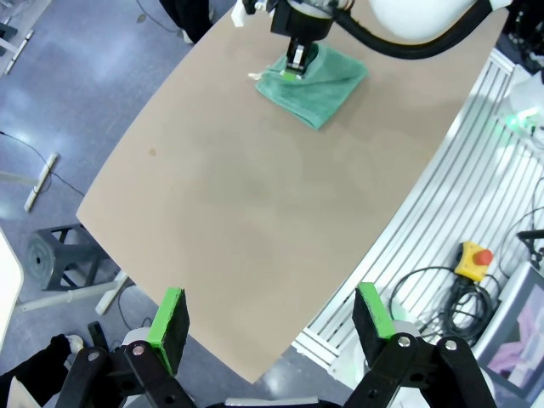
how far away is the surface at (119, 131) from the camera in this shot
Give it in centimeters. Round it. Its depth is about 169 cm.
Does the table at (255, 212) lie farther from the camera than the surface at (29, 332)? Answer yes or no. no
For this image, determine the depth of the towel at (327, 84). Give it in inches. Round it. Around 24 in.
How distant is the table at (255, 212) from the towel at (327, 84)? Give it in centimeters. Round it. Around 31 cm, point to point.
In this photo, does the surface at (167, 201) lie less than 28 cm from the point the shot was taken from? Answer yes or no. no
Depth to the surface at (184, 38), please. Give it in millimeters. I'd say 1668 mm.
